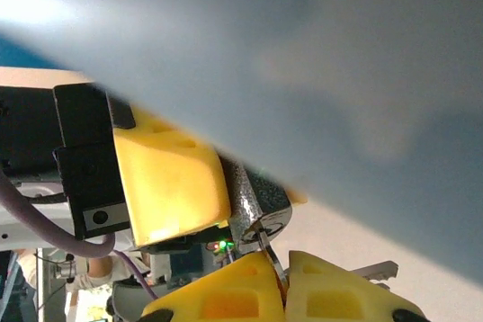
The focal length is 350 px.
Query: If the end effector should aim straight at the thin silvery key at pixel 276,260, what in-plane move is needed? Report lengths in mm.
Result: left by 2 and up by 10
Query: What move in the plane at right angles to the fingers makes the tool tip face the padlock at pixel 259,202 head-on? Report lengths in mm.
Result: left by 6 and up by 23
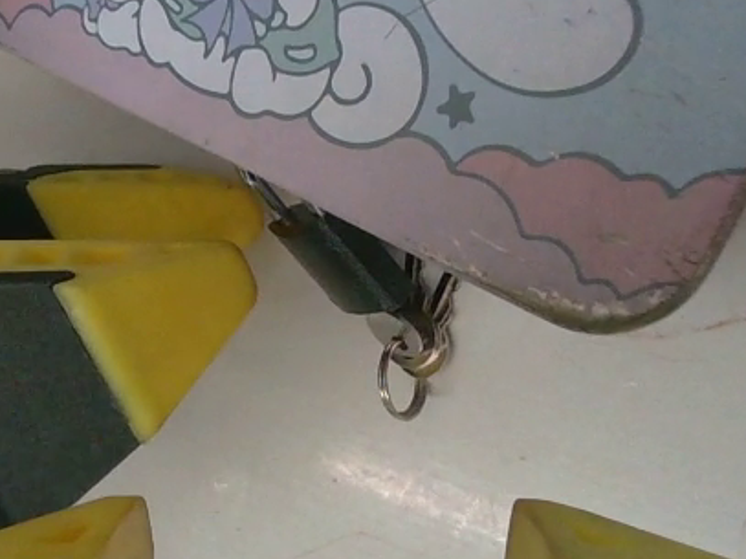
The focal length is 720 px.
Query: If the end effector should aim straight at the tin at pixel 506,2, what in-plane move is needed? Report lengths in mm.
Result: right by 23 and up by 62
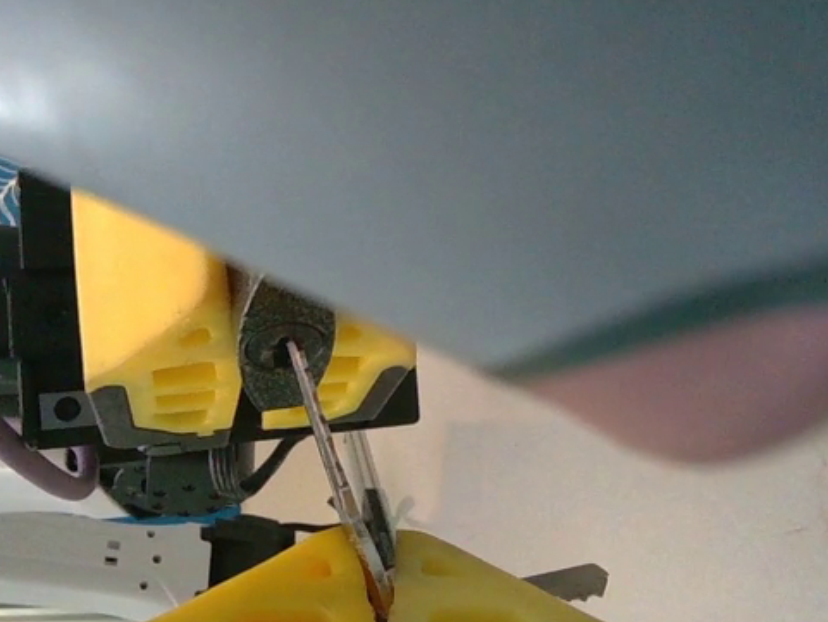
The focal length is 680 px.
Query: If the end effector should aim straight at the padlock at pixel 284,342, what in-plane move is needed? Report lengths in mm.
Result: left by 14 and up by 25
